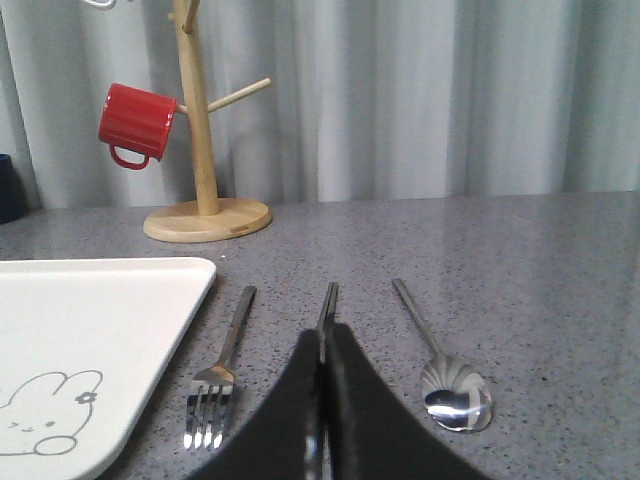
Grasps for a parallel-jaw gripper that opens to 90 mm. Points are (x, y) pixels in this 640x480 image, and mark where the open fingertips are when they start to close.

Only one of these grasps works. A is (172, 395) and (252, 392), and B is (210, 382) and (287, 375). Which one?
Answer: A

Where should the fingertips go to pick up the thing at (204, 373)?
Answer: [[172, 401], [252, 391]]

